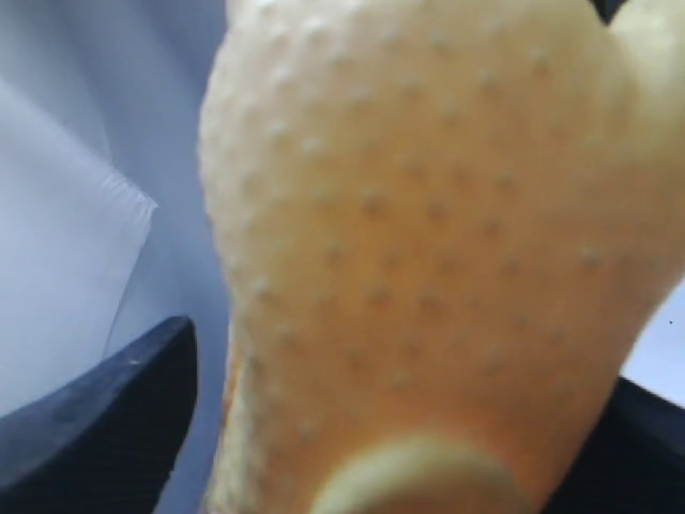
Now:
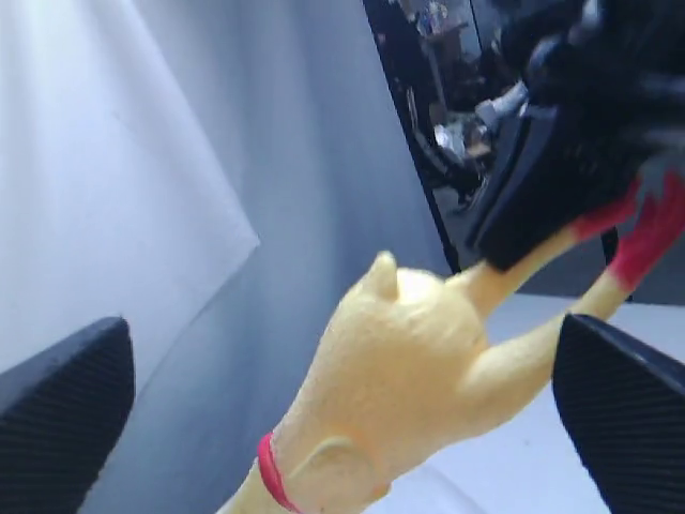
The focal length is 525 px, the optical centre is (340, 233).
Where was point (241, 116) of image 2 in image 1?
[77, 71]
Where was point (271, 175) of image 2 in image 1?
[144, 127]
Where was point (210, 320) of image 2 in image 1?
[140, 307]
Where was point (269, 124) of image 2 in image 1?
[116, 71]
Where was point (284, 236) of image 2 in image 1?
[188, 189]
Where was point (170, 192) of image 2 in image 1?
[27, 185]
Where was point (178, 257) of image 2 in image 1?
[70, 254]
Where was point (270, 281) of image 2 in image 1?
[192, 242]
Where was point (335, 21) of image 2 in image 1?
out of view
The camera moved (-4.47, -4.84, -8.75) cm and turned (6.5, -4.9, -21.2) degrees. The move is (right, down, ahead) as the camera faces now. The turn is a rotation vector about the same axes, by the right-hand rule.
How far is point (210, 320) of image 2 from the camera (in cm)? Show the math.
Same point in image 1: (140, 307)
Lens distortion: small
Without the rotation = (140, 307) rotated by (-6.5, 4.9, 21.2) degrees = (163, 296)
Shift in x = 163 - 210 = -47 px
Pixels from centre = 163 - 340 = -177 px
Depth = (focal length * move right - pixels from centre * move ahead) / shift = (525 * (-4.47) - (-177) * (-8.75)) / (-47) = (-2346.75 - 1548.75) / (-47) = -3895.5 / (-47) = 82.9 cm
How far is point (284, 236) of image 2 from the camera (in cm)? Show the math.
Same point in image 1: (188, 189)
Lens distortion: small
Without the rotation = (188, 189) rotated by (-6.5, 4.9, 21.2) degrees = (250, 205)
Shift in x = 250 - 284 = -34 px
Pixels from centre = 250 - 340 = -90 px
Depth = (focal length * move right - pixels from centre * move ahead) / shift = (525 * (-4.47) - (-90) * (-8.75)) / (-34) = (-2346.75 - 787.5) / (-34) = -3134.25 / (-34) = 92.2 cm
